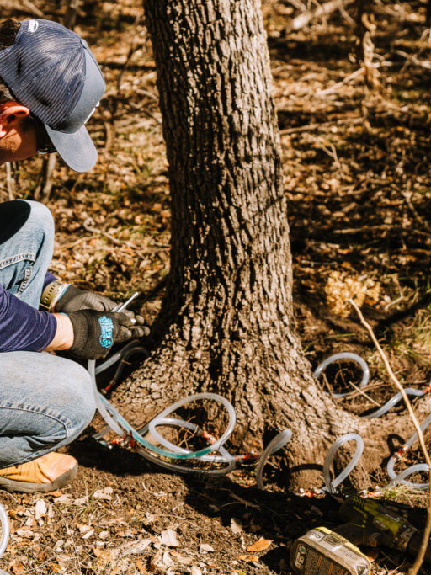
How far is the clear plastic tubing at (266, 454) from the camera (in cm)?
244.3
